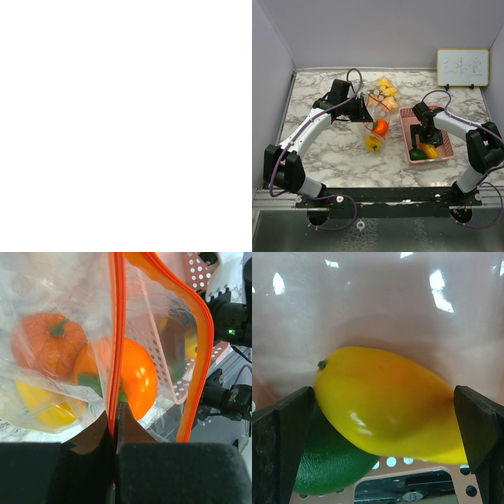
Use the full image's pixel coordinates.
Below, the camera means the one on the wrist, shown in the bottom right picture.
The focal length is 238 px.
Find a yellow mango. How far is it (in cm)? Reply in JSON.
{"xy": [388, 402], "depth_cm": 13.1}
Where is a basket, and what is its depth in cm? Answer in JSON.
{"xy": [382, 287], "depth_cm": 14.0}
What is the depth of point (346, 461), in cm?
15.7
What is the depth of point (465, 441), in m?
0.128
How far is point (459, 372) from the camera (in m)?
0.188
